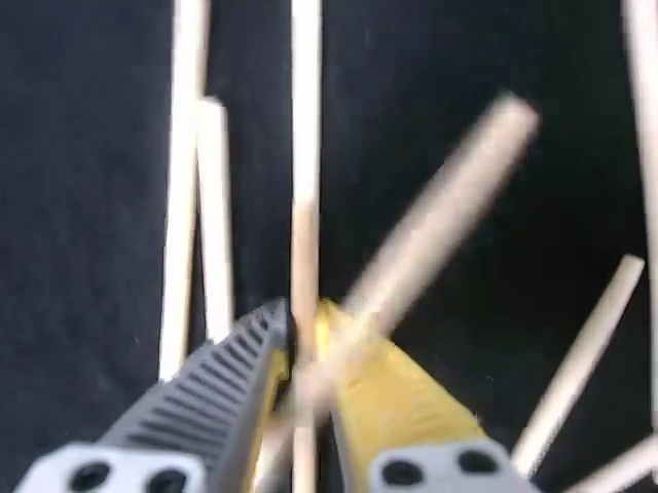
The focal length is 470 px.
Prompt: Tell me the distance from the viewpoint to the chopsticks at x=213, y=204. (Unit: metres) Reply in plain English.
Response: From the lens, the chopsticks at x=213, y=204 is about 0.100 metres away.

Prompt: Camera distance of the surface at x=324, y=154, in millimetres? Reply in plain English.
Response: The estimated depth of the surface at x=324, y=154 from the camera is 96 millimetres.

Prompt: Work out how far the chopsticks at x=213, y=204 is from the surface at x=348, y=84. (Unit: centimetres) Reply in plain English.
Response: A string stretched from the chopsticks at x=213, y=204 to the surface at x=348, y=84 would measure 3.7 centimetres.

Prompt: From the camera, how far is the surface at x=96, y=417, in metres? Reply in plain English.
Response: Looking through the camera, the surface at x=96, y=417 is about 0.124 metres away.

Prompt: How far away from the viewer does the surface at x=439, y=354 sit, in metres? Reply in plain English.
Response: Along the camera's viewing axis, the surface at x=439, y=354 is 0.113 metres out.

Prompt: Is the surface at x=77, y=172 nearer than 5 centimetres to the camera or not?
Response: Nope.

